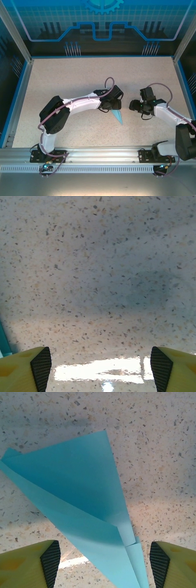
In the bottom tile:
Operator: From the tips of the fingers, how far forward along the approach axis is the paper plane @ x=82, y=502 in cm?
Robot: About 4.9 cm.
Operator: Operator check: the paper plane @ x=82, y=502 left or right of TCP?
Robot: Left.
